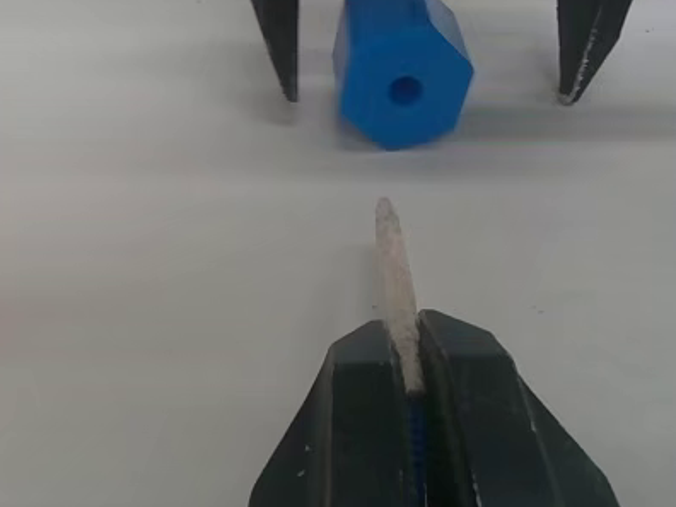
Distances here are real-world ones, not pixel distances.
Question: Pixel column 108, row 345 to pixel column 60, row 367, how far? Tell me briefly.
Answer: Close to 0.9 cm.

Question: Who's closer to the camera, pixel column 108, row 345 or pixel column 419, row 176? Tell me briefly.
Answer: Pixel column 108, row 345 is in front.

Question: Compare pixel column 60, row 367 with pixel column 292, row 494: which one is closer to the camera? Tell me briefly.
Answer: Pixel column 292, row 494 sits closer.

Question: Camera-to-pixel column 562, row 62 range? Tell me briefly.
Answer: Estimated at 17.1 cm.

Question: Judging from the image, how far is pixel column 202, row 292 from pixel column 419, row 176? Tell me briefly.
Answer: Best guess: 6.0 cm.

Question: How far does the camera sit from pixel column 603, row 2? Tell me briefly.
Answer: 16.1 cm, roughly.

Question: what's the real distance pixel column 603, row 2 to pixel column 562, row 62
Tell me briefly.
Answer: Somewhere around 1.7 cm.

Question: Let me know the depth of pixel column 202, row 292. Tell me briefly.
Answer: Depth: 12.8 cm.

